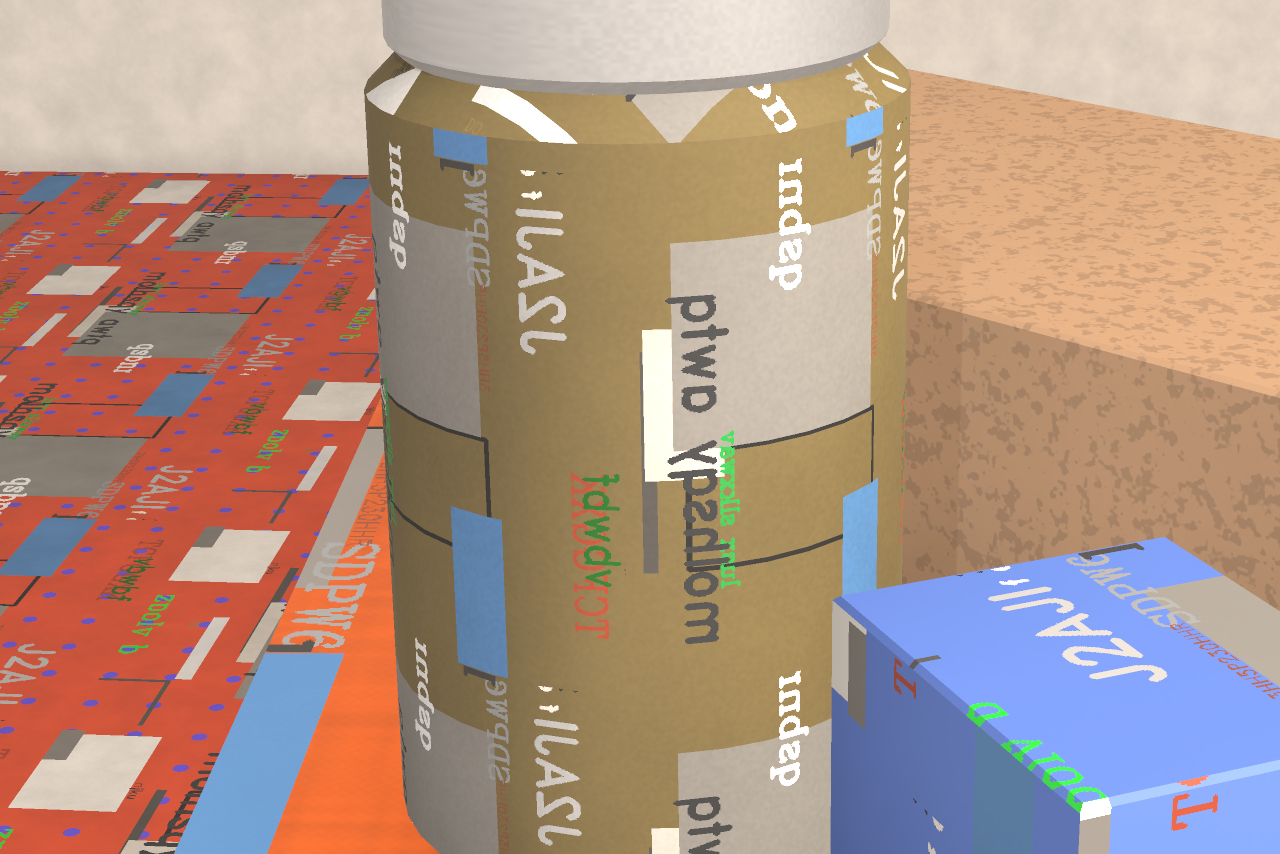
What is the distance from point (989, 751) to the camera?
306mm

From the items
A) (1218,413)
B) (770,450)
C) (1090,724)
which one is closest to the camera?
(1090,724)

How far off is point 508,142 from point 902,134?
0.182 ft

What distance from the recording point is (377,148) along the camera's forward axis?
1.114ft

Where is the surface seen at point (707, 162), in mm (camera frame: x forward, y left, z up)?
(317, -8, 32)

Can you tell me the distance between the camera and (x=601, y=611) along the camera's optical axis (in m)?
0.337

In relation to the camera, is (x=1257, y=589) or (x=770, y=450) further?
(x=1257, y=589)

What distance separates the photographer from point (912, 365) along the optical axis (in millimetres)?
427

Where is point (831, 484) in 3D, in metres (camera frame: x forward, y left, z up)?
(0.341, -0.025, -0.008)

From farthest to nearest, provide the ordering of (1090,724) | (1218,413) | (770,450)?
1. (1218,413)
2. (770,450)
3. (1090,724)

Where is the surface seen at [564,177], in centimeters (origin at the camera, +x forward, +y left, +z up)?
(31.8, 0.9, 3.1)

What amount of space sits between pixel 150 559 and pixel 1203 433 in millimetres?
1875

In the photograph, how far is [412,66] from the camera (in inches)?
13.24

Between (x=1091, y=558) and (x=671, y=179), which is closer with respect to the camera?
(x=671, y=179)

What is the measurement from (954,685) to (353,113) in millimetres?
3114

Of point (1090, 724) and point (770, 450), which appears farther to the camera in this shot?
point (770, 450)

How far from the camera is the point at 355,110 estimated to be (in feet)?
11.055

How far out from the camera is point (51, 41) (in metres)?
3.384

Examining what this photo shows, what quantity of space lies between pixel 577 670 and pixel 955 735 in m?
0.054

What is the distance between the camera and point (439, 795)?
1.189 ft

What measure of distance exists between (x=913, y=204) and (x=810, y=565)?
0.488ft

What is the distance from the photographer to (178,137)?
341.0 cm

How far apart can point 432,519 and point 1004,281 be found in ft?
0.414
